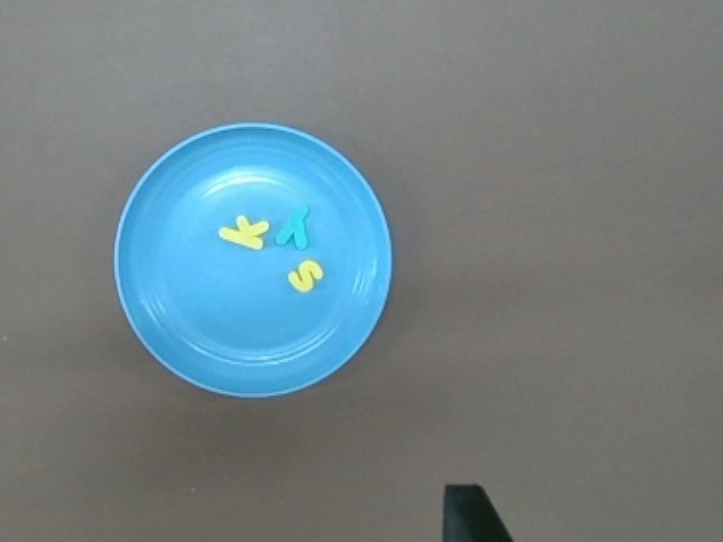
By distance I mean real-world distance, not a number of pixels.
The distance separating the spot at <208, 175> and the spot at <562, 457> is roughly 35 cm.
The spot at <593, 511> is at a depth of 63 cm.
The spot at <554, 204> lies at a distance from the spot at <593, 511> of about 24 cm.
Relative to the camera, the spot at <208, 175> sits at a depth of 54 cm.
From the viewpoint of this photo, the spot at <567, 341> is 61 cm away.
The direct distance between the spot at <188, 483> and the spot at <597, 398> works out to 32 cm.
